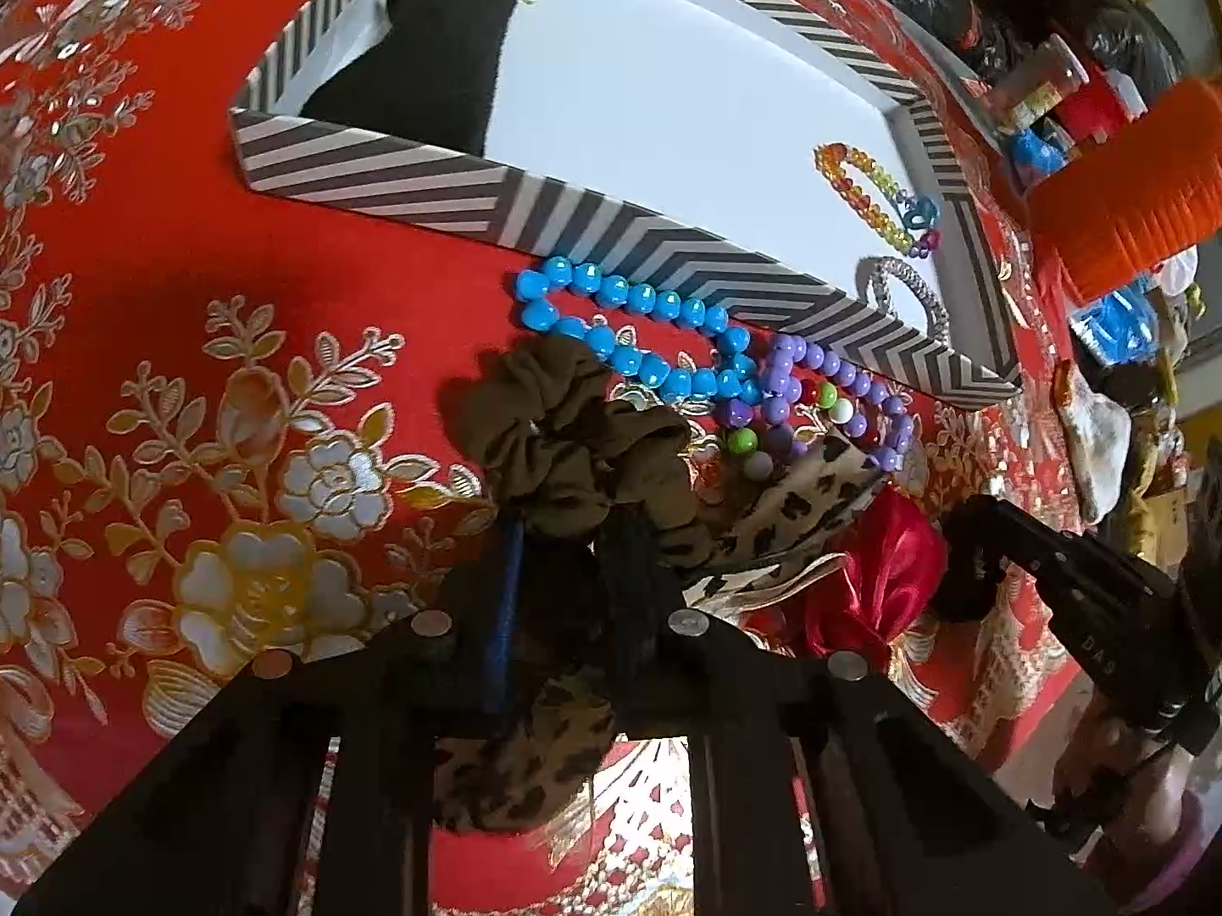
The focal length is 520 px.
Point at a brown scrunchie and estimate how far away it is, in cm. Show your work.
Position in the image: (559, 453)
Opposite edges: (483, 382), (710, 551)
Size in the image = sqrt((710 - 483)^2 + (551 - 382)^2) = 283 px
Real size: about 7.3 cm
Distance from the camera = focal length * real size / size in the image = 520 * 7.3 / 283 = 13.4 cm
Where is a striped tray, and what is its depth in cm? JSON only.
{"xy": [296, 158], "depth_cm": 11.9}
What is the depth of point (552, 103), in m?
0.180
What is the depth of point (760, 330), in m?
0.176
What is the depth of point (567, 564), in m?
0.117
